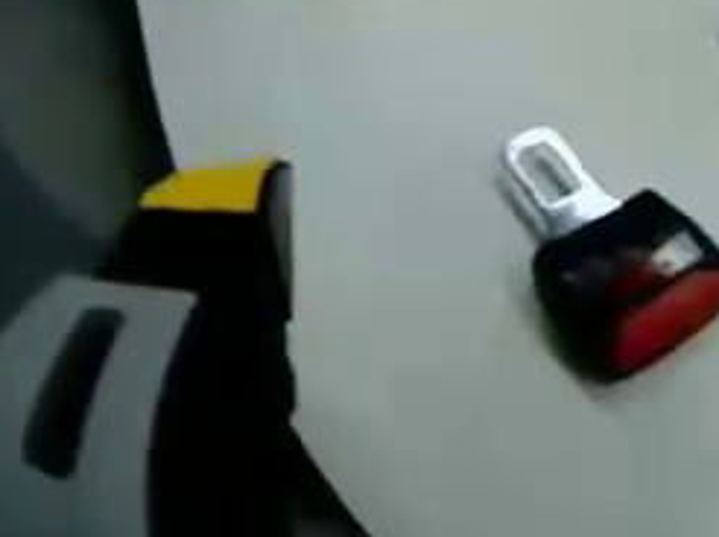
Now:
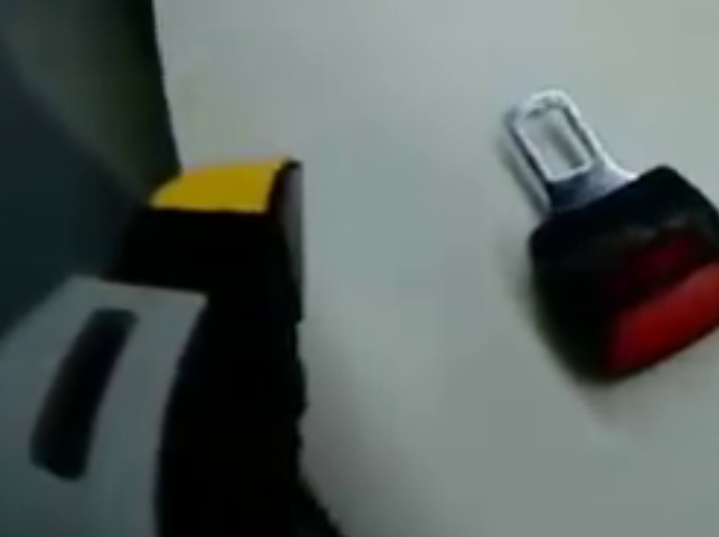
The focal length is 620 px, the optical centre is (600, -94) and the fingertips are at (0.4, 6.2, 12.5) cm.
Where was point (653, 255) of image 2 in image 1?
[643, 267]
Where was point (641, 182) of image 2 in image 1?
[628, 205]
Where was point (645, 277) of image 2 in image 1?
[638, 287]
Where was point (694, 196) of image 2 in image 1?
[676, 215]
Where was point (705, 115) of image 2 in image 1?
[674, 145]
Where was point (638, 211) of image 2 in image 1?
[627, 230]
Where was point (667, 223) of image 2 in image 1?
[654, 239]
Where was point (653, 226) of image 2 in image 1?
[641, 242]
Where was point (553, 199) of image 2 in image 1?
[548, 225]
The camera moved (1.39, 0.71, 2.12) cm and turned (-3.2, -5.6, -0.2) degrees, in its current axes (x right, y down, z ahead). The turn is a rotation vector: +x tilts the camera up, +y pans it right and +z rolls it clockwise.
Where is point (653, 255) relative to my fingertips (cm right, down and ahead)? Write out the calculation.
Match in image 1: (643, 267)
Lens distortion: large, but it mostly cancels out here
With the camera's turn undone = (643, 267) rotated by (3.2, 5.6, 0.2) degrees = (701, 226)
Disparity in x = 701 - 653 = 48 px
Pixels from centre = 701 - 600 = 101 px
Depth = (focal length × move right - pixels from centre × move ahead) / disparity = (620 × 1.39 - 101 × 2.12) / 48 = (861.8 - 214.12) / 48 = 647.68 / 48 = 13.5 cm
Right of the camera ≈ 1.3 cm
Down from the camera ≈ 8.6 cm
From the fingertips = (right, down, depth) - fingertips = (1.3, 8.6, 13.5) - (0.4, 6.2, 12.5) = (0.9, 2.4, 1.0) cm
Is that point where the fingertips would close? no
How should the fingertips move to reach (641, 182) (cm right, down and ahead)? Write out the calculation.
Match in image 1: (628, 205)
Lens distortion: large, but it mostly cancels out here
With the camera's turn undone = (628, 205) rotated by (3.2, 5.6, 0.2) degrees = (687, 166)
Disparity in x = 687 - 641 = 46 px
Pixels from centre = 687 - 600 = 87 px
Depth = (focal length × move right - pixels from centre × move ahead) / disparity = (620 × 1.39 - 87 × 2.12) / 46 = (861.8 - 184.44) / 46 = 677.36 / 46 = 14.7 cm
Right of the camera ≈ 1.0 cm
Down from the camera ≈ 7.1 cm
From the fingertips = (right, down, depth) - fingertips = (1.0, 7.1, 14.7) - (0.4, 6.2, 12.5) = (0.6, 0.9, 2.2) cm
Is that point where the fingertips would close? no
